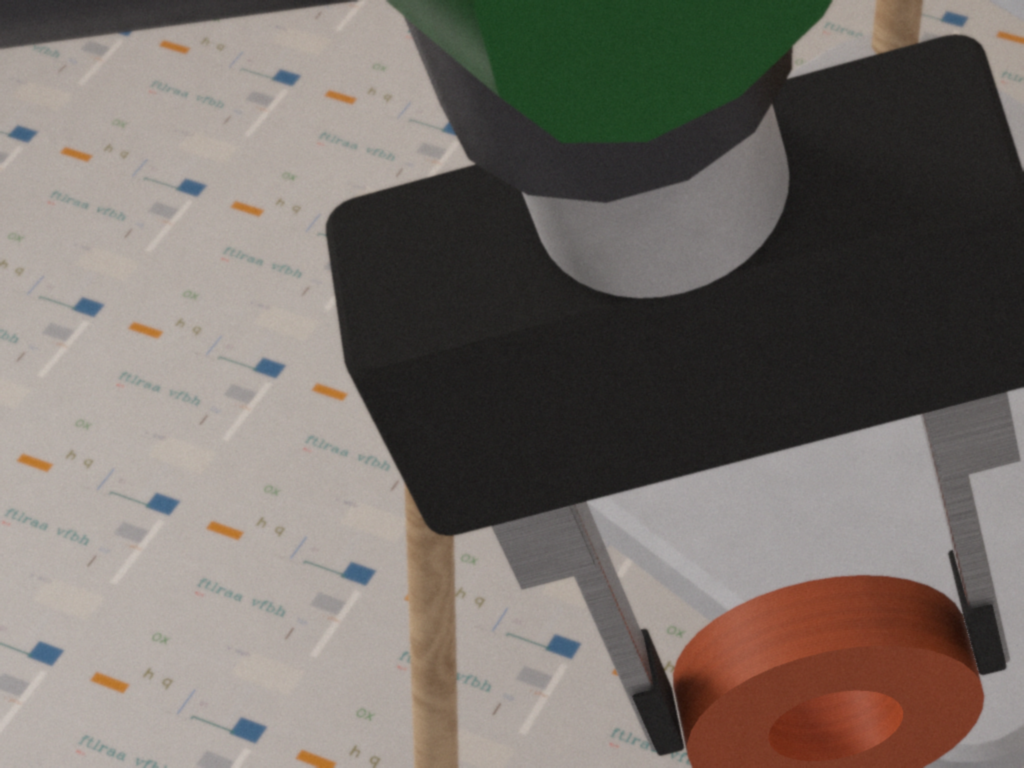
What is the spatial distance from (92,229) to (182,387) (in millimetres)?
201

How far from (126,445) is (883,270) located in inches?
69.33

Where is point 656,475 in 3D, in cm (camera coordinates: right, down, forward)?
(2.8, 1.8, 60.5)

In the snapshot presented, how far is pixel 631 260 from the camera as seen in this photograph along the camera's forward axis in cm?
54.8

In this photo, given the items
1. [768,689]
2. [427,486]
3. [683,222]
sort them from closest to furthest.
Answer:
[683,222], [427,486], [768,689]

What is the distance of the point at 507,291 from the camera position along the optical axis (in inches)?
22.41

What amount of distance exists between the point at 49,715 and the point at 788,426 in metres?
1.558

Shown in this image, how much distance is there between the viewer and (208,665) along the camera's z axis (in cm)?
213.0

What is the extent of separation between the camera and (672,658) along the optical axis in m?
2.134

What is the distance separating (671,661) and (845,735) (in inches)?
54.99

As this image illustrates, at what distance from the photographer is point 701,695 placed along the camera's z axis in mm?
712

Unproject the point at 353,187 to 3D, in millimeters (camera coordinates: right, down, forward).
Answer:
(-128, -158, 2502)

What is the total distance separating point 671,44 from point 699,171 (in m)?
0.053

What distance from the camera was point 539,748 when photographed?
2076 millimetres

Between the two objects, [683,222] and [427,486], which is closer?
[683,222]

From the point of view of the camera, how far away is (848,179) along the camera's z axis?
565 millimetres

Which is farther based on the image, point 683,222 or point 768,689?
point 768,689

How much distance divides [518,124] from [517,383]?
3.09 inches

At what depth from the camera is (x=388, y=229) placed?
58.4cm

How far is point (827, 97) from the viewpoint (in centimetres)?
57.6

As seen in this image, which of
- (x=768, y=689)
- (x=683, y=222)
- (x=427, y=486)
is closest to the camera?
(x=683, y=222)

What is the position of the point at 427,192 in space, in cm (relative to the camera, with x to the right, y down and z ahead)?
(-1.6, -3.6, 58.6)
